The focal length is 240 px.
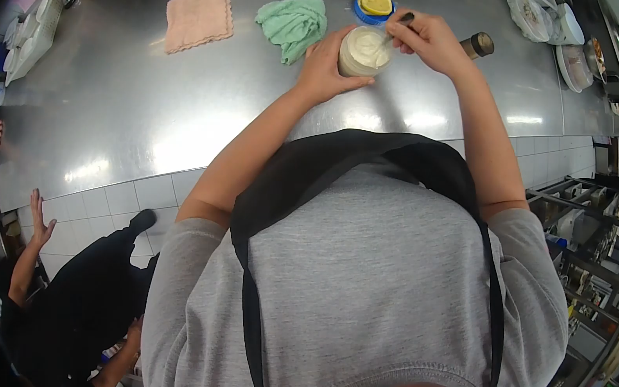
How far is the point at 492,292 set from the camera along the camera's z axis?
127 millimetres

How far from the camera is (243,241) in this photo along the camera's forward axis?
0.503 feet

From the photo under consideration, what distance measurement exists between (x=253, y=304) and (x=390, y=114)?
373mm

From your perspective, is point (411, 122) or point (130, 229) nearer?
point (411, 122)

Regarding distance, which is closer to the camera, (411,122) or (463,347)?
(463,347)

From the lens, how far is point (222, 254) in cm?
15.3

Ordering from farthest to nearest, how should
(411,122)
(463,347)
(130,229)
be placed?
(130,229), (411,122), (463,347)

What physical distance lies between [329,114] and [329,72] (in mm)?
81

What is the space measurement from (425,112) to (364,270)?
13.72 inches

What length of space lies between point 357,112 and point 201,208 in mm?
285

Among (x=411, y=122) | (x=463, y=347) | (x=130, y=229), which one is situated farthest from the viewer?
(x=130, y=229)

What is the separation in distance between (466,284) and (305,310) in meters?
0.110

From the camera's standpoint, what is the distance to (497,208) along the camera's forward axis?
23.2cm

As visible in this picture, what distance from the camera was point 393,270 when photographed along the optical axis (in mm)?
151

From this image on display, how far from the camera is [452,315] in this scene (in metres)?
0.124

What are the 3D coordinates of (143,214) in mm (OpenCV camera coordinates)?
(-1025, 141, 1223)

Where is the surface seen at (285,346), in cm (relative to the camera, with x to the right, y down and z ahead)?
(-1.6, 9.0, 12.0)

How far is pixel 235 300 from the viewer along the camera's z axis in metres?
0.136

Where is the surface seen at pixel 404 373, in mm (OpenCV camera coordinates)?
(55, 113, 109)

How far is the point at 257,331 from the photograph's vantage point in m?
0.119

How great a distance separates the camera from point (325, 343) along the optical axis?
0.124 meters

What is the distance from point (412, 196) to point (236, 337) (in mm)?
163
